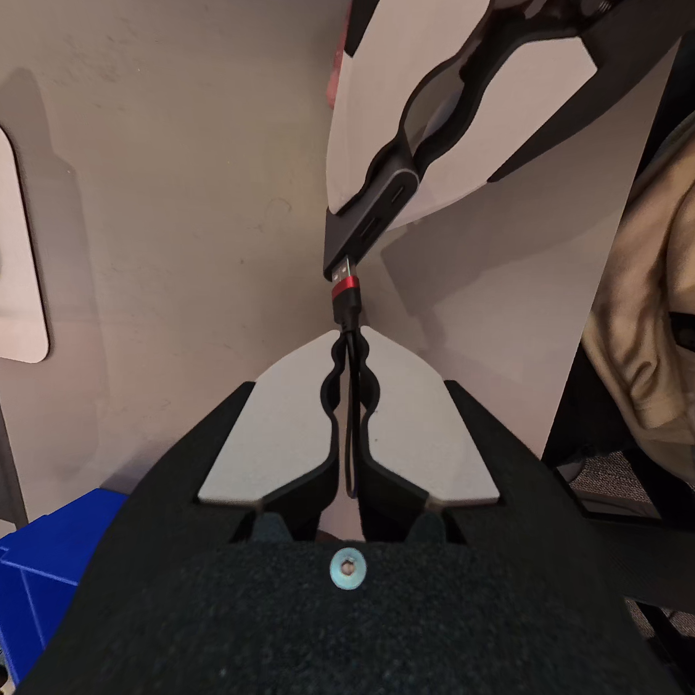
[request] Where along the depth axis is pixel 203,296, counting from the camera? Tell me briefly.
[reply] The estimated depth of pixel 203,296 from the camera is 0.276m.
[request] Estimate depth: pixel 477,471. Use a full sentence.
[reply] As far as I can tell, pixel 477,471 is 0.067m from the camera.
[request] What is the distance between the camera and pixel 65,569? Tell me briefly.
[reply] Pixel 65,569 has a depth from the camera of 0.257m.
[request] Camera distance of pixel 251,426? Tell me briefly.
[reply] The distance between the lens and pixel 251,426 is 0.080m.
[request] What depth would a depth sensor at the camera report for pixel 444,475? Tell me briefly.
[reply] The depth of pixel 444,475 is 0.066m.
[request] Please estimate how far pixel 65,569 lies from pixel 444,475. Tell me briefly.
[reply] Between pixel 65,569 and pixel 444,475, the distance is 0.356m.
